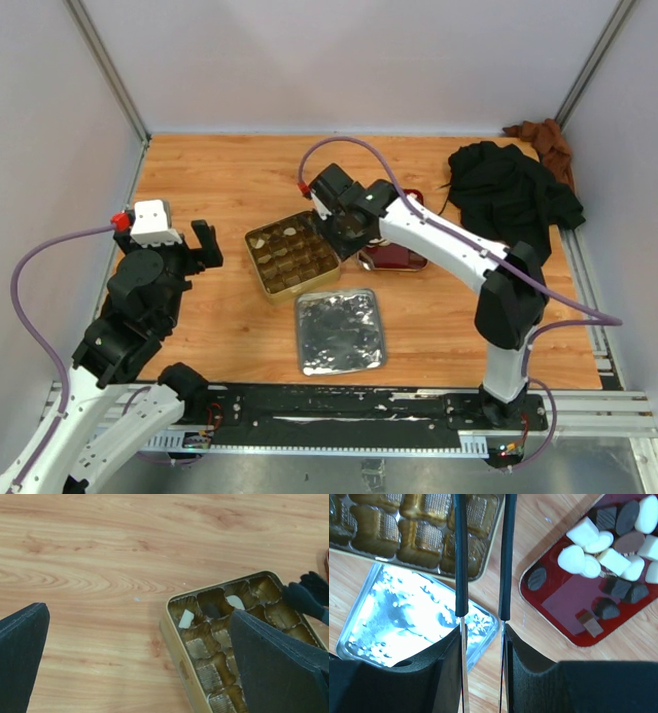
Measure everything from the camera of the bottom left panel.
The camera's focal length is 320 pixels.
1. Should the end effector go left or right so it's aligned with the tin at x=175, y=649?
right
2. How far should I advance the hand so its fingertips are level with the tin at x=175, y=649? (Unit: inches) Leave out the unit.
4
